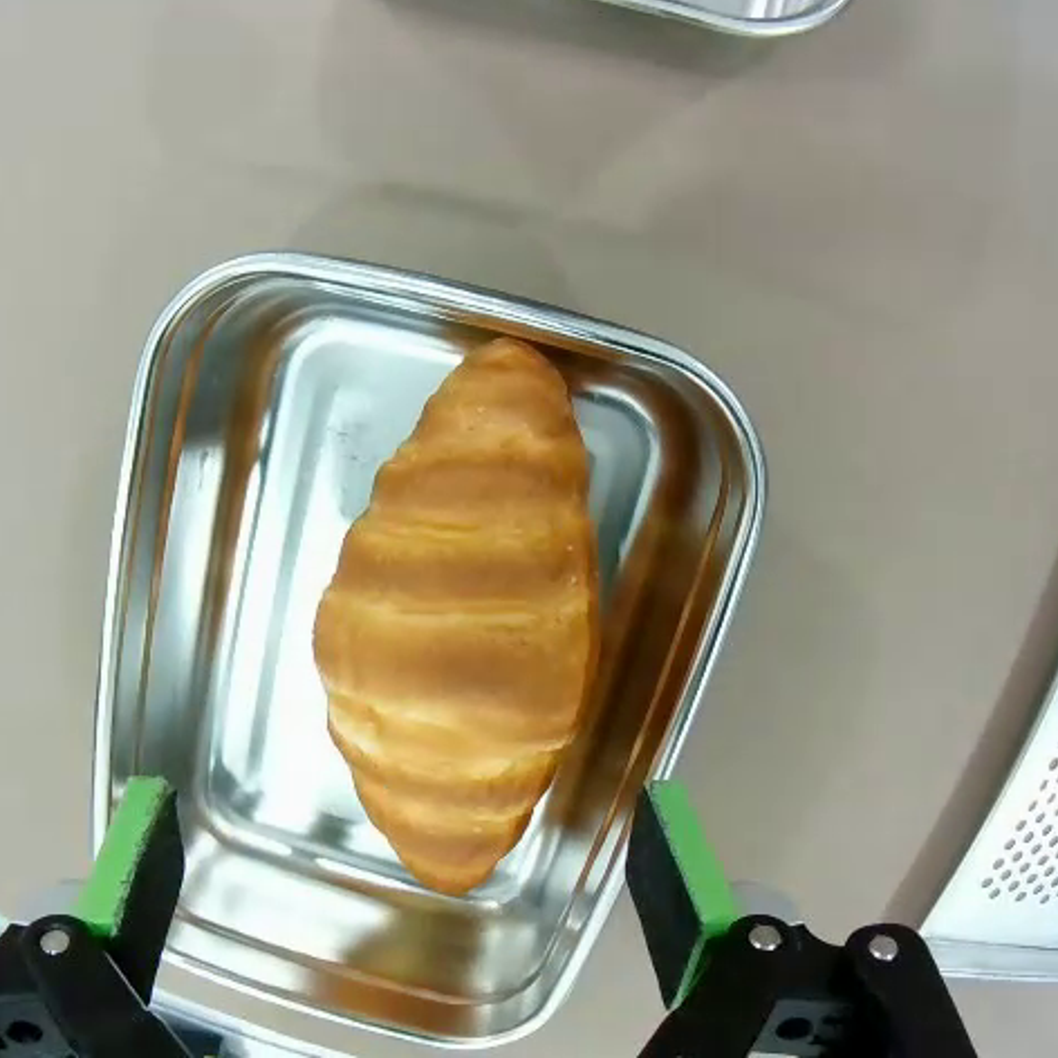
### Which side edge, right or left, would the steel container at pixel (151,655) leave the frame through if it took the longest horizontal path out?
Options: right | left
right

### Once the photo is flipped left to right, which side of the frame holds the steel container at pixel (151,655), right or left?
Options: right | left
right

